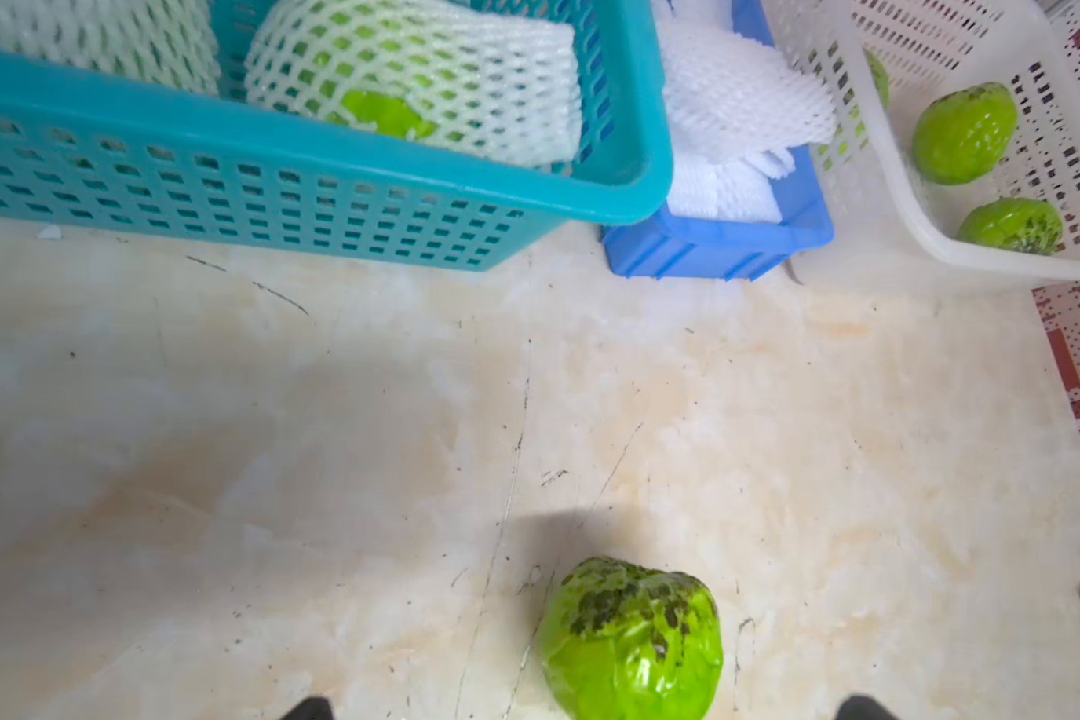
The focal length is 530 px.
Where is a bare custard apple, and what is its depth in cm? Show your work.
Position in the image: (633, 655)
Endpoints: (536, 643), (719, 681)
Apparent size = sqrt((719 - 536)^2 + (681 - 643)^2) = 187 px
Real size: about 6.9 cm
Distance from the camera = focal length * real size / apparent size = 530 * 6.9 / 187 = 19.6 cm
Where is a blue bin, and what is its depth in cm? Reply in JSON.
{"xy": [719, 244], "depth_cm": 27.2}
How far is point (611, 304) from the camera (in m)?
0.302
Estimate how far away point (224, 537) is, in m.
0.193
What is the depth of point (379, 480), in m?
0.222
